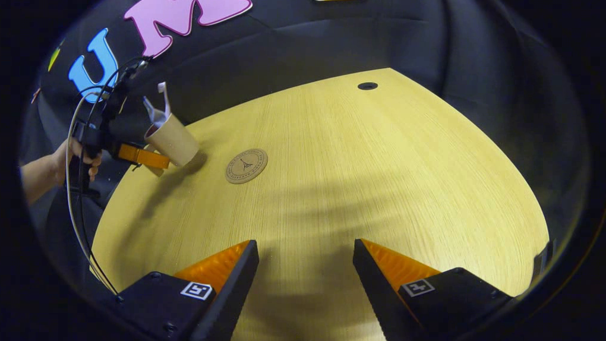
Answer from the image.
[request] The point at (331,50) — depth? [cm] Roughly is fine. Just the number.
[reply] 44
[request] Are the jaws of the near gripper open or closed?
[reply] Open
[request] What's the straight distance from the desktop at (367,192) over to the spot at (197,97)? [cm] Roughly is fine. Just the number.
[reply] 60
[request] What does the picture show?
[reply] A wooden tabletop with a round coaster on it, a hand-held gripper holding a tan cup with toothbrush-like items at the left, and another gripper's orange and black jaws in the foreground.
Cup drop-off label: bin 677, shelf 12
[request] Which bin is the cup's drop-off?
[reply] Bin 677
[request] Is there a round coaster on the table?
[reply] Yes, a round brown coaster is lying on the table.
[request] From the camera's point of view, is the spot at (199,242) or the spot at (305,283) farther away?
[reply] spot at (199,242)
